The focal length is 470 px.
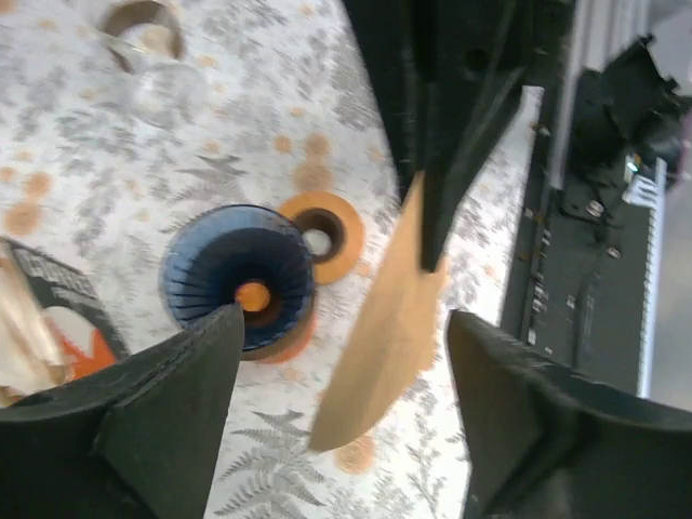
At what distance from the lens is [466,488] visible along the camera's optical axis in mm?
445

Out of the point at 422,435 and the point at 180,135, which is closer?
the point at 422,435

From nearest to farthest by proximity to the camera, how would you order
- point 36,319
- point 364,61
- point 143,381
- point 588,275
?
1. point 143,381
2. point 364,61
3. point 36,319
4. point 588,275

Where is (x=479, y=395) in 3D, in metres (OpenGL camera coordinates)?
(0.033, -0.034, -0.115)

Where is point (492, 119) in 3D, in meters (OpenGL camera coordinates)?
(0.056, 0.053, -0.177)

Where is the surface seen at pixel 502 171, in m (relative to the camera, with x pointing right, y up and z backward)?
(0.182, 0.102, -0.539)

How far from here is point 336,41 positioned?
57.9 cm

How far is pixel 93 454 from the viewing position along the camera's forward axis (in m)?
0.066

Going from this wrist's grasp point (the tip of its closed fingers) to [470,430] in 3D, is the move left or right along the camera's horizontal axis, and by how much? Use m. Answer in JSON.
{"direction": "right", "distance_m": 0.034}

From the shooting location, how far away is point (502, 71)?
0.520ft

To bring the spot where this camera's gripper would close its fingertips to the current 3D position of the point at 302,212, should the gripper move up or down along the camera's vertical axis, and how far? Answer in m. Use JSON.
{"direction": "up", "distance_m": 0.070}

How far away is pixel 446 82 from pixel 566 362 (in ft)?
1.414

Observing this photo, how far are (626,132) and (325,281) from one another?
0.329 meters

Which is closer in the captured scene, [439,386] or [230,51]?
[439,386]

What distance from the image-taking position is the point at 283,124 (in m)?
0.545

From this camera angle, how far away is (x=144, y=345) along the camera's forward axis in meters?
0.471

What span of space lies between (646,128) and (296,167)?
0.354 metres

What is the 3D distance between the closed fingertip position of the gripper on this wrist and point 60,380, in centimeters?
29.3

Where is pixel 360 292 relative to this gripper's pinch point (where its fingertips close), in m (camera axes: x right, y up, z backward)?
(0.016, -0.015, -0.345)

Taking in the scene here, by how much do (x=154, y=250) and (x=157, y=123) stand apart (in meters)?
0.154

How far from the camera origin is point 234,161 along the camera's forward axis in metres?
0.529

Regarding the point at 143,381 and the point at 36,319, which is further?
the point at 36,319

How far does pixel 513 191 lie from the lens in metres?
0.532

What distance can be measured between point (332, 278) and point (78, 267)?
10.61 inches

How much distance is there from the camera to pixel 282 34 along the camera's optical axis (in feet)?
1.902

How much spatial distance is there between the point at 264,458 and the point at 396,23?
41.9cm

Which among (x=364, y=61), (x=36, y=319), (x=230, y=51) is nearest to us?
(x=364, y=61)
